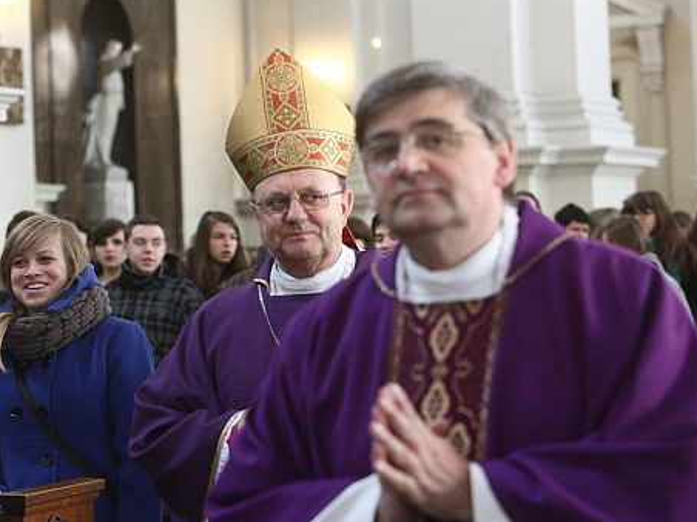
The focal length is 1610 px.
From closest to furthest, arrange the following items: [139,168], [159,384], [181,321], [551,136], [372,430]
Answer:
[372,430], [159,384], [181,321], [551,136], [139,168]

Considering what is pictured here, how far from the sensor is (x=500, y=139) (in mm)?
2674

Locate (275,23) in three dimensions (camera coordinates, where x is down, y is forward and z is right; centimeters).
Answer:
(-228, 1547, -70)

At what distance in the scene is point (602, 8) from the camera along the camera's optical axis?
1175 centimetres

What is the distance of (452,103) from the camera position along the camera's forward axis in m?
2.63

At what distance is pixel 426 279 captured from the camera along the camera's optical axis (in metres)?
2.71

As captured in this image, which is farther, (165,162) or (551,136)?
(165,162)

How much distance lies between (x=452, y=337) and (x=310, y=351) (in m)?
0.30

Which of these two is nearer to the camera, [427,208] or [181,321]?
[427,208]

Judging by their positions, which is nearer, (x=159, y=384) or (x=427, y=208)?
(x=427, y=208)

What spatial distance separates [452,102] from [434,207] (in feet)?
0.62

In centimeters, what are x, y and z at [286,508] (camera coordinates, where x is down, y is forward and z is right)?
(42, 273, -11)

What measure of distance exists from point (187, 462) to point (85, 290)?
979 mm

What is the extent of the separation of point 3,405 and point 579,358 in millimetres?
2228

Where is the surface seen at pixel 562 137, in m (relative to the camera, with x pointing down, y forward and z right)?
(-0.84, 11.02, 1.45)

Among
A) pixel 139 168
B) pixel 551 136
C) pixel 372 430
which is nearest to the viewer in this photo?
pixel 372 430

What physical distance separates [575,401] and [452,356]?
220mm

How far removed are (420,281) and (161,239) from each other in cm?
448

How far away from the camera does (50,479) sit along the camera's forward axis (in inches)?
171

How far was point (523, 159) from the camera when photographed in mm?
10724

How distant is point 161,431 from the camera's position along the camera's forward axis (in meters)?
3.78

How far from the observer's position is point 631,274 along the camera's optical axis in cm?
265

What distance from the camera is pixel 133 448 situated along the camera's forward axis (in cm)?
381
